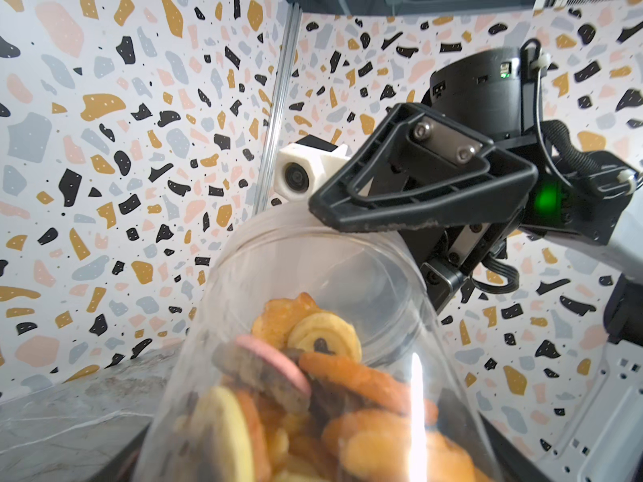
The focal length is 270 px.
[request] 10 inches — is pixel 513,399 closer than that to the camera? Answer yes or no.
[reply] no
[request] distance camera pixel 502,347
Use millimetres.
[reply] 608
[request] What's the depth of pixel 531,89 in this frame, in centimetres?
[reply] 16.7
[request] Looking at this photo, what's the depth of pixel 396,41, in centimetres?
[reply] 73.8
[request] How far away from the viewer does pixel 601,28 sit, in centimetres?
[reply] 57.6
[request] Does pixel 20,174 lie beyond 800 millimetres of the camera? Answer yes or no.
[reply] no
